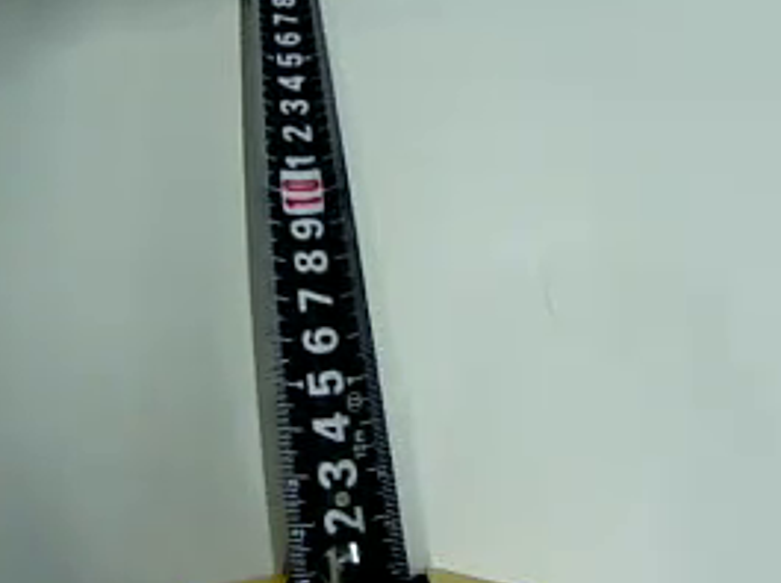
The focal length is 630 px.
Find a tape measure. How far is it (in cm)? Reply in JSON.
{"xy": [328, 443], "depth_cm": 12.9}
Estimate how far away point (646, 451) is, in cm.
13.7
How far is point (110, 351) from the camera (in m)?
0.153
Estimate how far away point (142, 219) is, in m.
0.170
